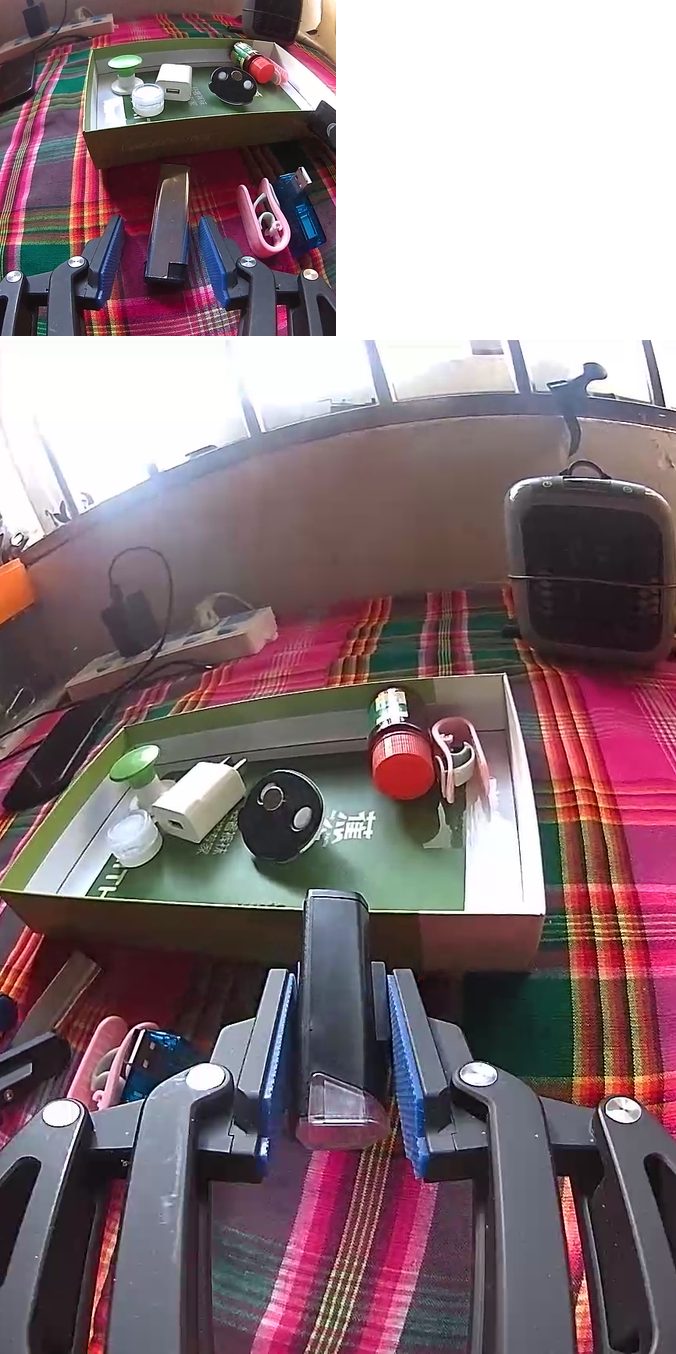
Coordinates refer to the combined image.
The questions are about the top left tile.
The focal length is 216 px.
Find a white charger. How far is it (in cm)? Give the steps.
Location: (174, 81)
Edges: (155, 81), (191, 83)
Size in the image = √((191 - 155)² + (83 - 81)²) = 36 px
True size ≈ 3.2 cm
Distance from the camera = focal length · true size / size in the image = 216 · 3.2 / 36 = 19.2 cm
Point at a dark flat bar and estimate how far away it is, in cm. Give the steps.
Location: (169, 221)
Edges: (152, 222), (189, 227)
Size in the image = √((189 - 152)² + (227 - 222)²) = 37 px
True size ≈ 2.0 cm
Distance from the camera = focal length · true size / size in the image = 216 · 2.0 / 37 = 11.7 cm
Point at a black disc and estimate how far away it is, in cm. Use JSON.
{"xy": [232, 85], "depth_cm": 19.0}
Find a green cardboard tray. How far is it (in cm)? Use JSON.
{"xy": [195, 137], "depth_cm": 14.1}
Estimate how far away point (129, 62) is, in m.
0.186
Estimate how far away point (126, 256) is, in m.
0.116
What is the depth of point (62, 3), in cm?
34.8
